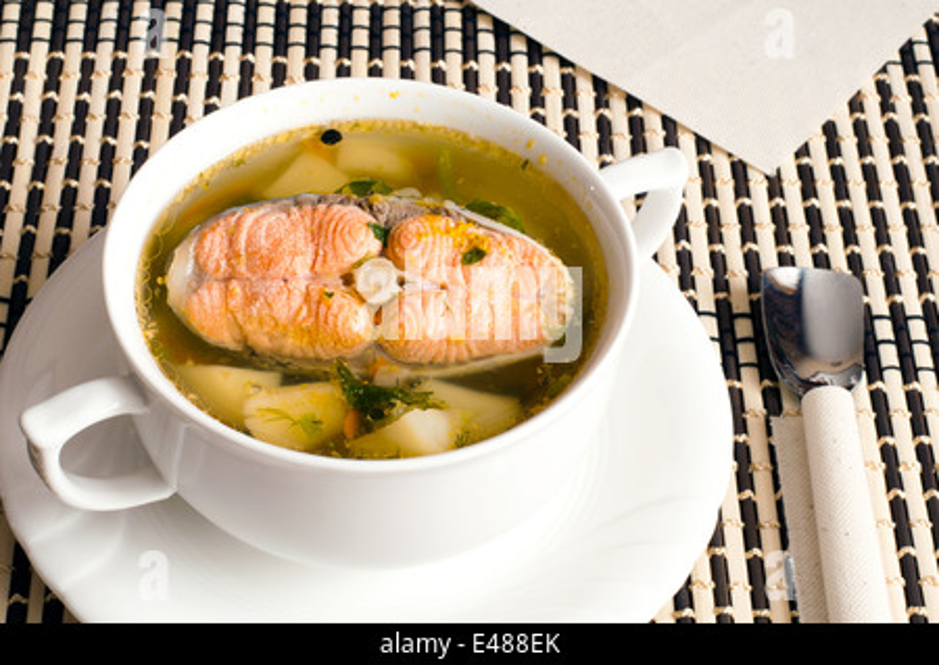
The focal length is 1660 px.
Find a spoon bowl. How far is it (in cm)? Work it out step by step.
Pixel: (814, 328)
Endpoints: (796, 267), (831, 384)
Apparent span = √((831 − 796)² + (384 − 267)²) = 122 px
Physical span ≈ 3.1 cm
Depth = focal length × physical span / apparent span = 1660 × 3.1 / 122 = 42.2 cm
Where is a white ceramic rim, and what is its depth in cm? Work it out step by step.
Pixel: (207, 155)
Endpoints: (107, 230), (637, 263)
Apparent span = √((637 − 107)² + (263 − 230)²) = 531 px
Physical span ≈ 11.7 cm
Depth = focal length × physical span / apparent span = 1660 × 11.7 / 531 = 36.6 cm
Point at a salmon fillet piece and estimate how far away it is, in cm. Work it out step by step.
Pixel: (330, 317)
Endpoints: (167, 276), (568, 297)
Apparent span = √((568 − 167)² + (297 − 276)²) = 402 px
Physical span ≈ 8.9 cm
Depth = focal length × physical span / apparent span = 1660 × 8.9 / 402 = 36.8 cm
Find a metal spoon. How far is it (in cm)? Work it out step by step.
Pixel: (829, 426)
Endpoints: (804, 272), (862, 622)
Apparent span = √((862 − 804)² + (622 − 272)²) = 355 px
Physical span ≈ 8.7 cm
Depth = focal length × physical span / apparent span = 1660 × 8.7 / 355 = 40.7 cm
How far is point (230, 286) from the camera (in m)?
0.37
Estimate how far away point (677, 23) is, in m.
0.51
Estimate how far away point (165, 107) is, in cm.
47.7
